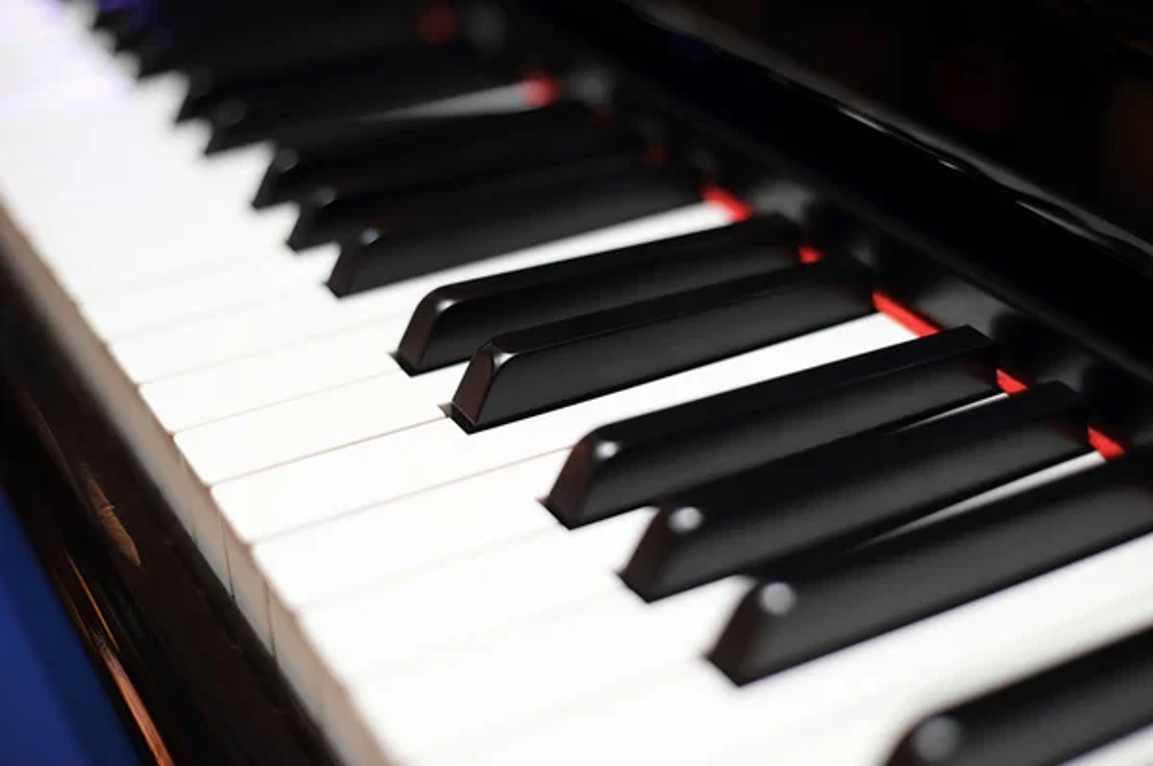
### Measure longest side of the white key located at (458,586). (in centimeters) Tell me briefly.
Probably 14 cm.

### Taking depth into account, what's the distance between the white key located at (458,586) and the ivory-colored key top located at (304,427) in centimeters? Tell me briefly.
Roughly 6 cm.

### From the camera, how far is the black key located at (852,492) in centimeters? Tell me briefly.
36 cm from the camera.

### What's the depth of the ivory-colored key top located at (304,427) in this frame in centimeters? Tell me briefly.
About 40 cm.

